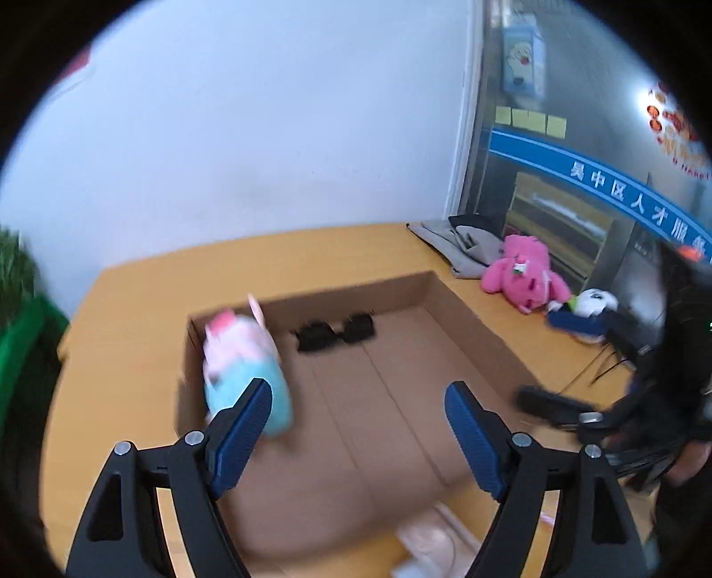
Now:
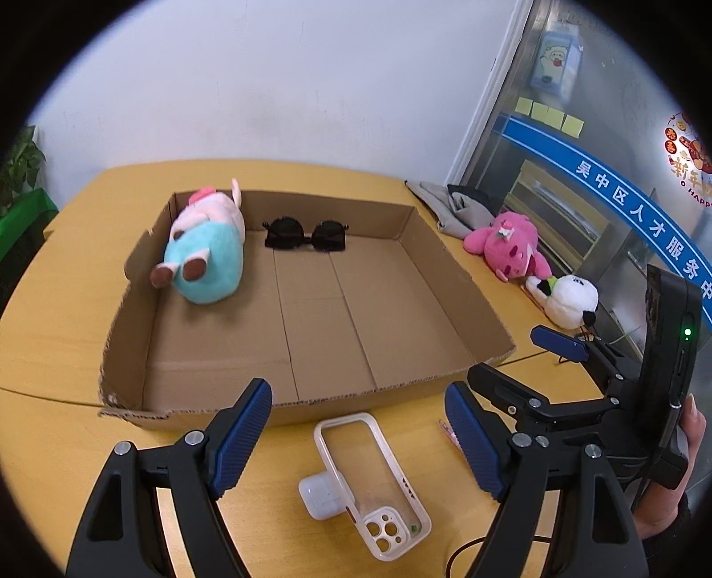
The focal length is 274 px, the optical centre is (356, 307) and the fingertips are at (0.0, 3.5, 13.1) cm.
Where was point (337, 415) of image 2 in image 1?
[414, 509]
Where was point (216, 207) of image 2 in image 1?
[244, 341]
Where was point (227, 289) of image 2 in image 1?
[284, 426]
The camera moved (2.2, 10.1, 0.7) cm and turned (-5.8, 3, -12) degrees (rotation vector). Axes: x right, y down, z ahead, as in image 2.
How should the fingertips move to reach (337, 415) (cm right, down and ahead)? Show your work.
Same point in image 1: (414, 509)
Lens distortion: too large to triangulate
Depth ≈ 25.3 cm
Right of the camera ≈ -1.9 cm
Down from the camera ≈ 10.5 cm
Offset = (right, down, depth) - fingertips = (-1.9, 10.5, 25.3) - (0.0, 3.5, 13.1) = (-1.9, 7.0, 12.2) cm
Is that point where the fingertips would close? no
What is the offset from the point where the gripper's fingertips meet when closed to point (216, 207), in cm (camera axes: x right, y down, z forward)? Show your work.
Same point in image 1: (244, 341)
Lens distortion: too large to triangulate
Depth ≈ 26.9 cm
Right of the camera ≈ -16.1 cm
Down from the camera ≈ -11.5 cm
Offset = (right, down, depth) - fingertips = (-16.1, -11.5, 26.9) - (0.0, 3.5, 13.1) = (-16.1, -15.0, 13.8) cm
Is that point where the fingertips would close? no
